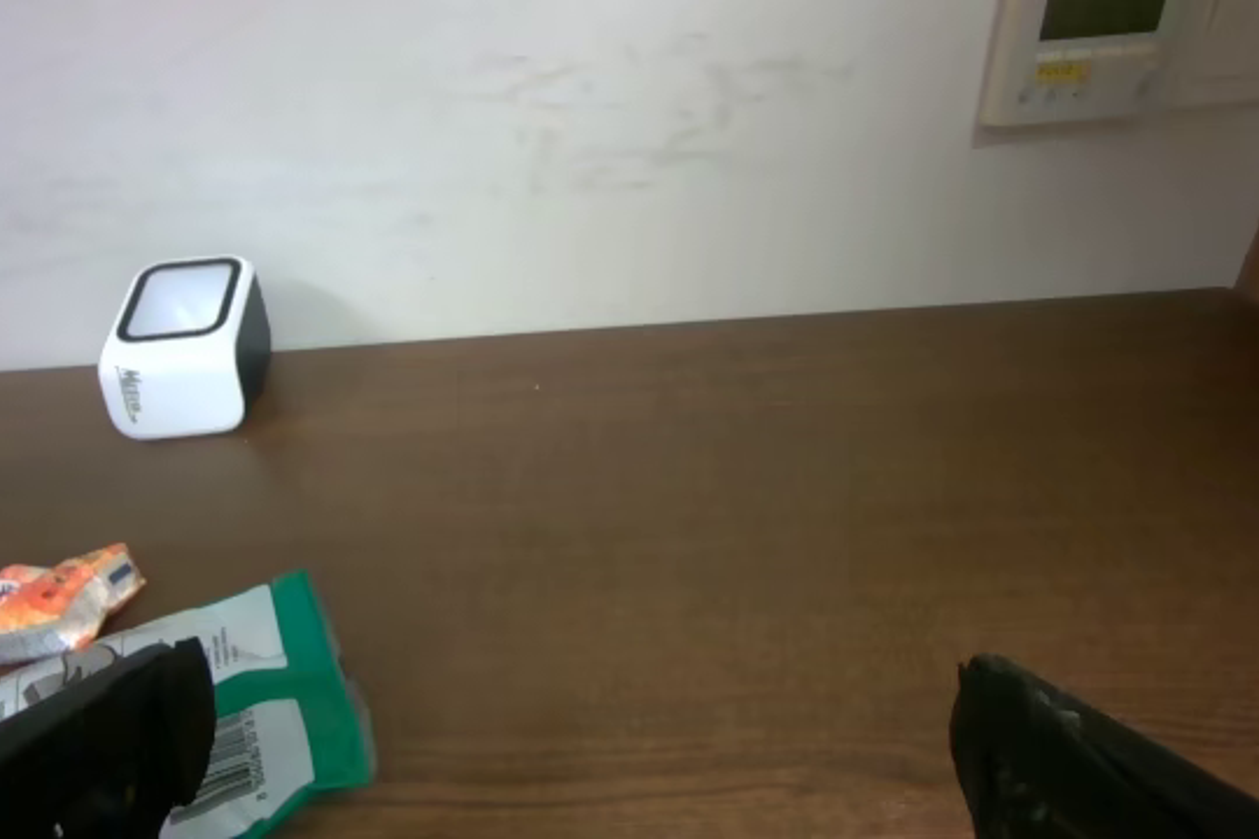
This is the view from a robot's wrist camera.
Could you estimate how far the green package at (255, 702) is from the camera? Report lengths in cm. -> 29.0 centimetres.
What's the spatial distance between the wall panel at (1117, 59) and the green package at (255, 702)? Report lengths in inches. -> 25.8 inches.
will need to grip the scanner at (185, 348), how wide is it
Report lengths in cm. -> 11.3 centimetres.
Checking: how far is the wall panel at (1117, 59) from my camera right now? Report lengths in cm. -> 51.7 centimetres.
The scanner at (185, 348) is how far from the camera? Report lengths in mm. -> 495 millimetres.
